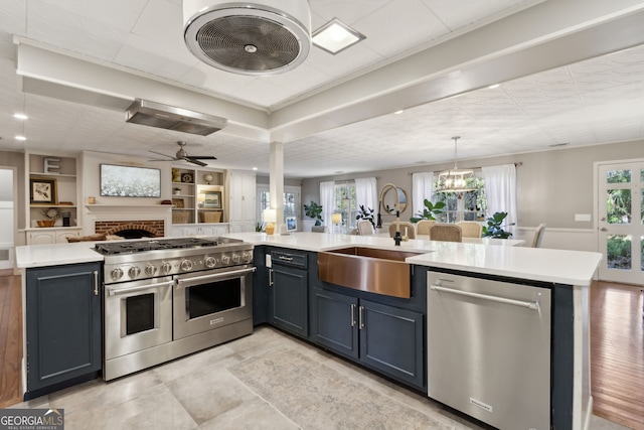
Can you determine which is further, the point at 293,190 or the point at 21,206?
the point at 293,190

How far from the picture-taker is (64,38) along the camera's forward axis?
2182 millimetres

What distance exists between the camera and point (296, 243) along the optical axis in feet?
9.29

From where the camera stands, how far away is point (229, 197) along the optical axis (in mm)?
8102

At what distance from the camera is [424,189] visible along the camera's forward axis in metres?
7.55

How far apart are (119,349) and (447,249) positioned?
2473 mm

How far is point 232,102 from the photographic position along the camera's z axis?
3504 mm

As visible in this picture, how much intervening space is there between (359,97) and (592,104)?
262 centimetres

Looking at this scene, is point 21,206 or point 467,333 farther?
point 21,206

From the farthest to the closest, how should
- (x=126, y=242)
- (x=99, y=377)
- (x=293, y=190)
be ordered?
1. (x=293, y=190)
2. (x=126, y=242)
3. (x=99, y=377)

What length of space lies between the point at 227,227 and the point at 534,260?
734 centimetres

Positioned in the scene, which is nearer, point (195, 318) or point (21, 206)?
point (195, 318)

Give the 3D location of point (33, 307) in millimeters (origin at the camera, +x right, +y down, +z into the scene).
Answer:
(-1757, 564, 1884)

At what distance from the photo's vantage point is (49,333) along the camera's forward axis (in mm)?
1932

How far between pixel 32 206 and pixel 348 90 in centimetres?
637

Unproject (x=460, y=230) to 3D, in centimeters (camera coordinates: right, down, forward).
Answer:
(160, 17, 357)

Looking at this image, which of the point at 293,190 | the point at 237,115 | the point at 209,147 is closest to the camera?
the point at 237,115

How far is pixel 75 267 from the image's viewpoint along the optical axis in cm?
202

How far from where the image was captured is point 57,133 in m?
4.34

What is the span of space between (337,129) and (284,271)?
2292 millimetres

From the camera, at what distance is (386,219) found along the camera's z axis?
27.5ft

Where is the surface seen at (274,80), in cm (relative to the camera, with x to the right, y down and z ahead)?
(-45, -128, 293)

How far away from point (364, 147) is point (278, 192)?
2069mm
